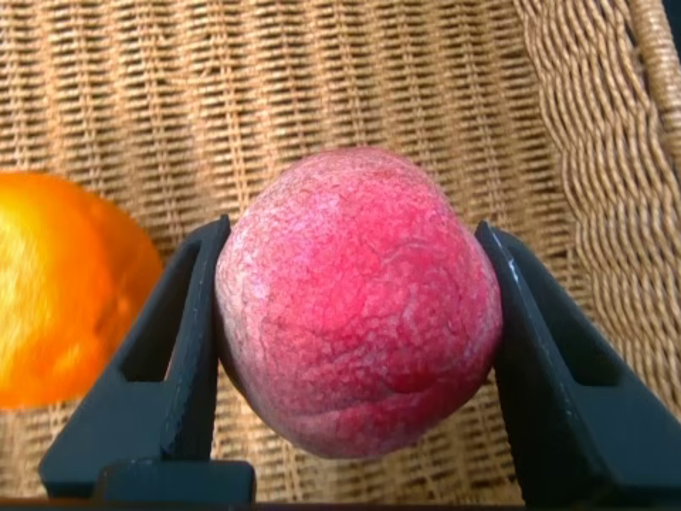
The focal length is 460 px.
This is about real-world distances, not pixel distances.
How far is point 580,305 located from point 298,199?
17.0cm

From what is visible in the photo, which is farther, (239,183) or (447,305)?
(239,183)

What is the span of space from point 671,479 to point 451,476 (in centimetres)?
13.7

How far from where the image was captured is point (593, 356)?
0.09 m

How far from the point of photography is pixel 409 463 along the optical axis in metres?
0.19

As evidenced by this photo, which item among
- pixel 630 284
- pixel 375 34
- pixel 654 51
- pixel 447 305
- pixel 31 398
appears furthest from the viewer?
pixel 375 34

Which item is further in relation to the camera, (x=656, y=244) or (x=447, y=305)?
(x=656, y=244)

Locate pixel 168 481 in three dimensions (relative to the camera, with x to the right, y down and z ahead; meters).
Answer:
(-0.023, 0.030, 0.060)

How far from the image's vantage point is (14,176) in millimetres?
123

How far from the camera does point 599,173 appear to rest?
19.9 centimetres

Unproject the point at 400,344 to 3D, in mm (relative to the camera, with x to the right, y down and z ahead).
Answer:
(11, 16, 86)

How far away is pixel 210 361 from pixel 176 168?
0.394 ft

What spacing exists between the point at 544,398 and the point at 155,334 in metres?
0.08

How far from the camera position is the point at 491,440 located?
0.652 ft

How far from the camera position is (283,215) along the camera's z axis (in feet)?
0.32

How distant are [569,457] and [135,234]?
0.406 feet

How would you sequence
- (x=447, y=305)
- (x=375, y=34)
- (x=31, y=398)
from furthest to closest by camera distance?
(x=375, y=34) → (x=31, y=398) → (x=447, y=305)

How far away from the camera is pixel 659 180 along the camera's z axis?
0.577 feet

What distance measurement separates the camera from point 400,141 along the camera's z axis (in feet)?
0.69

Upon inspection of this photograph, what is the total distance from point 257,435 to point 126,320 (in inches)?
3.26

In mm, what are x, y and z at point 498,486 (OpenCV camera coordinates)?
(67, 98, 196)

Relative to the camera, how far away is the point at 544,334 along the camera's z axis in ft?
0.31
